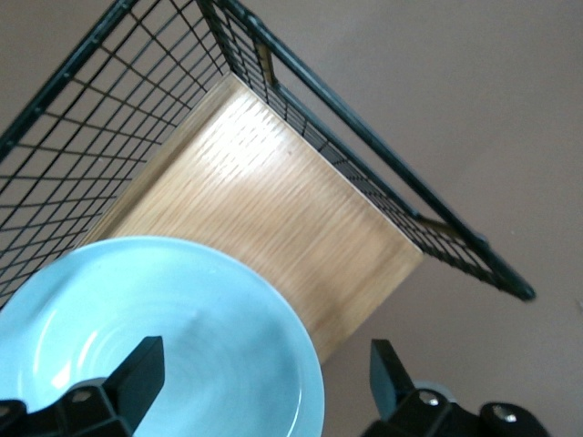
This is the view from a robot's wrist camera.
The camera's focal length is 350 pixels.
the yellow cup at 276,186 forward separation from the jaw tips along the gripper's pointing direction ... Not found.
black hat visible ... No.
